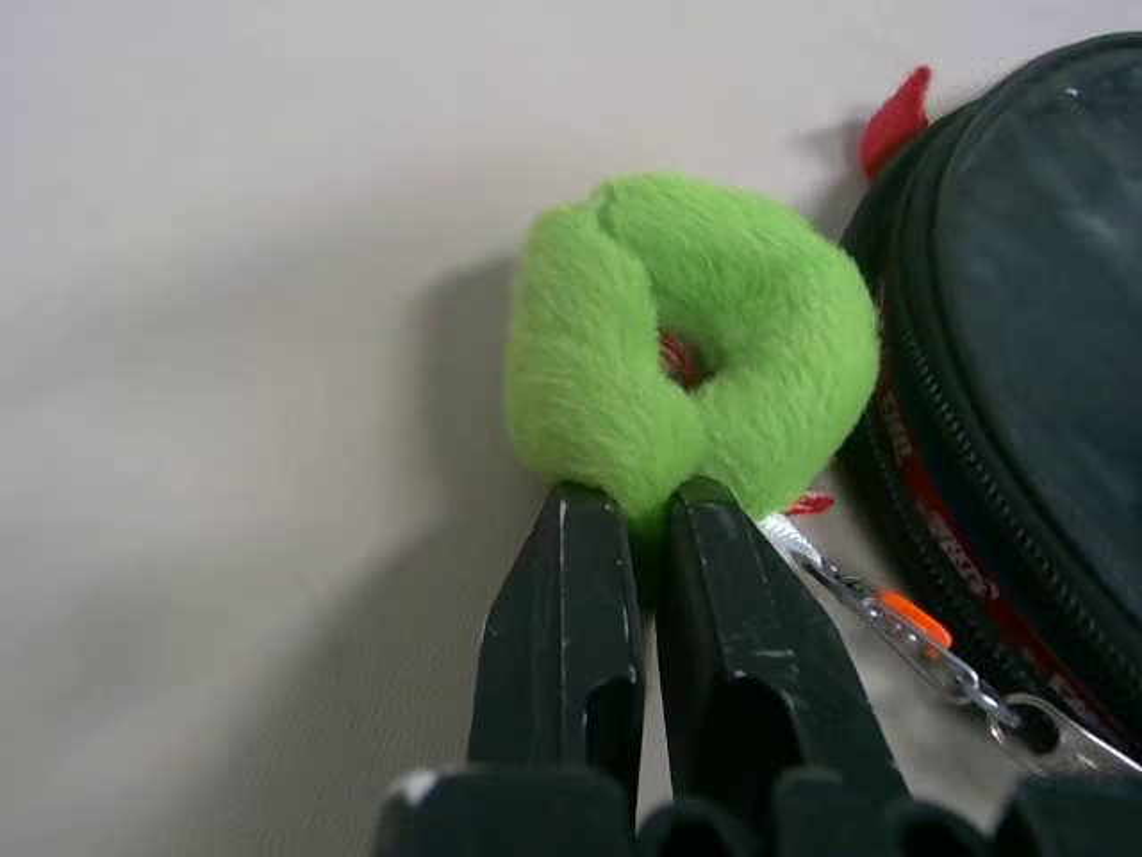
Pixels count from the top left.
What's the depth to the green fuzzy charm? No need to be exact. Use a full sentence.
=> The distance from the camera to the green fuzzy charm comes out to 10 centimeters.
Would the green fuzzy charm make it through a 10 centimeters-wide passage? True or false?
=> true
